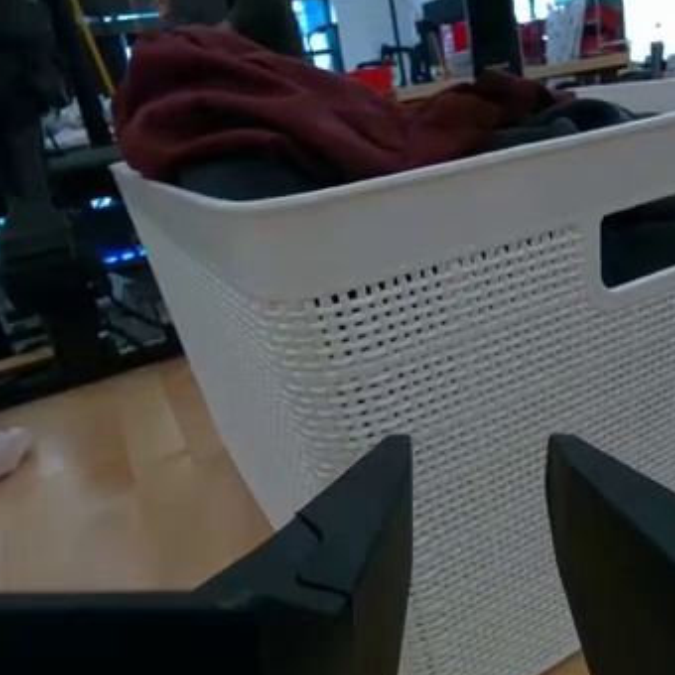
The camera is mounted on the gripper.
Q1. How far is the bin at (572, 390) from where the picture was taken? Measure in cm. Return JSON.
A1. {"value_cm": 22.3}

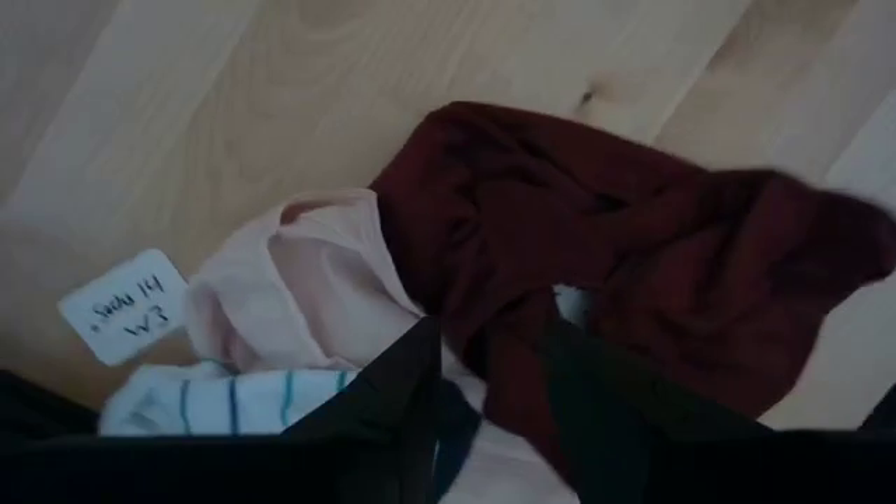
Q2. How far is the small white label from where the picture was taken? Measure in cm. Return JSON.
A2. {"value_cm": 20.1}

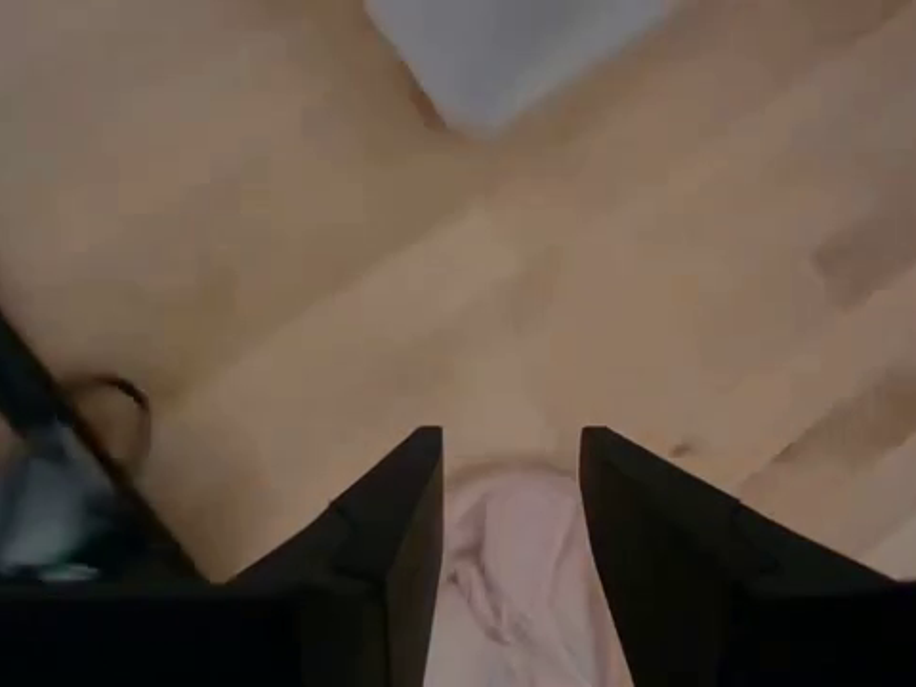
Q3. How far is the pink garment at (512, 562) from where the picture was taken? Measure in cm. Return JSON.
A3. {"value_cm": 34.0}

